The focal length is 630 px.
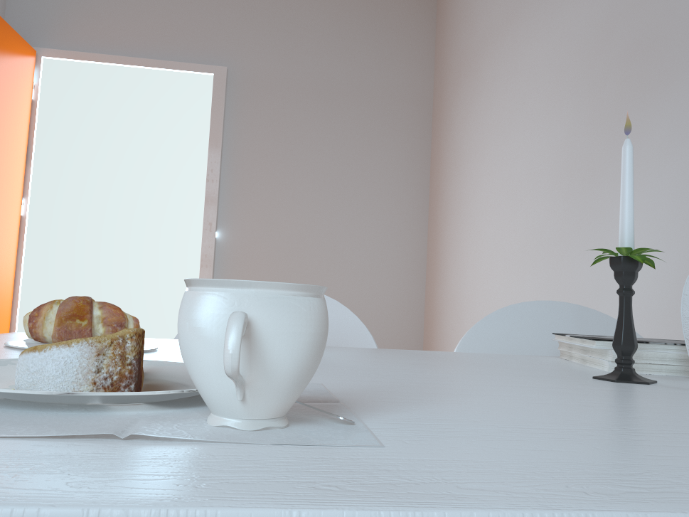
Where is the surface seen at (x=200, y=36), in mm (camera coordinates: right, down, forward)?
(-756, -1161, 3276)

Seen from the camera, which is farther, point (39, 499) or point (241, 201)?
point (241, 201)

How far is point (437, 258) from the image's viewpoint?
3.19 m

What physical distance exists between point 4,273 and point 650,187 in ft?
8.83

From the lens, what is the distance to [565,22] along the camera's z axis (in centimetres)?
201

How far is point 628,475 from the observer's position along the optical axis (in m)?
0.25

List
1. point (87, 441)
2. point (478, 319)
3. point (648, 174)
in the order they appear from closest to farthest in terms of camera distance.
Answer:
point (87, 441)
point (648, 174)
point (478, 319)

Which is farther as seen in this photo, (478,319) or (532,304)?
(478,319)

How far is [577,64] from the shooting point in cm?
192

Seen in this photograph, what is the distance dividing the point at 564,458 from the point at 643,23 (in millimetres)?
1627

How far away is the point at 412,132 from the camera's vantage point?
3.42 meters

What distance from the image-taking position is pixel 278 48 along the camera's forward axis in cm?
334

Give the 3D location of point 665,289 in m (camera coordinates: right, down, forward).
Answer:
(0.73, 0.07, 1.46)

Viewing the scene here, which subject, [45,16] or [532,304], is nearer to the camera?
[532,304]

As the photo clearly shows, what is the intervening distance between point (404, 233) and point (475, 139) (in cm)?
77

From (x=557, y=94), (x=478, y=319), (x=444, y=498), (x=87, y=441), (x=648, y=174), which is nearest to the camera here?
(x=444, y=498)

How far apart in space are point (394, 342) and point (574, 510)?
3.14m

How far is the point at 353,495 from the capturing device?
0.67 feet

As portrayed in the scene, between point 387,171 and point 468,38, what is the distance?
79 centimetres

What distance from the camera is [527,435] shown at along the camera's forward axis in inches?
13.0

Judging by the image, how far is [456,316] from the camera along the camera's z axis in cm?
285

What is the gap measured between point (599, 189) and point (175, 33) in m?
2.40

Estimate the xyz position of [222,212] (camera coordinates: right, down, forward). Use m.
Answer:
(-0.63, -0.24, 3.23)
